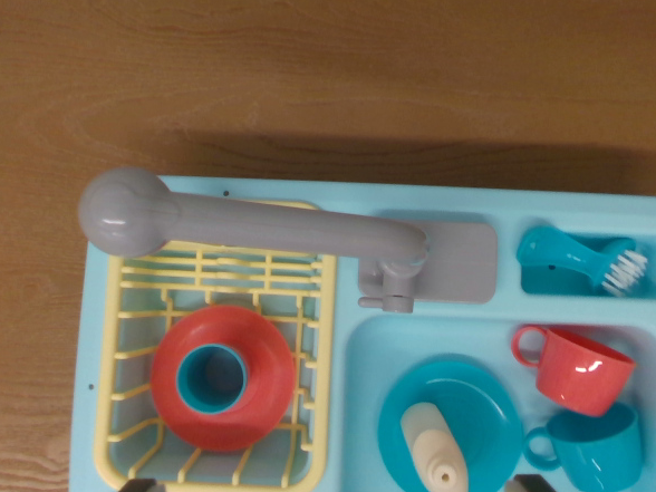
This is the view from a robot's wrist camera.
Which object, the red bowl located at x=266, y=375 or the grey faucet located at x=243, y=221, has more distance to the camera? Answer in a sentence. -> Comparing the red bowl located at x=266, y=375 with the grey faucet located at x=243, y=221, the object at greater depth is the red bowl.
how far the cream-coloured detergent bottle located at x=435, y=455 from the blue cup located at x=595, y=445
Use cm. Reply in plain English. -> Straight-line distance, the cream-coloured detergent bottle located at x=435, y=455 to the blue cup located at x=595, y=445: 11.0 centimetres.
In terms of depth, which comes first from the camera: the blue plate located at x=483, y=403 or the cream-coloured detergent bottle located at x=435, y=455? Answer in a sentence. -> When the blue plate located at x=483, y=403 and the cream-coloured detergent bottle located at x=435, y=455 are compared by distance to the camera, the closer is the cream-coloured detergent bottle.
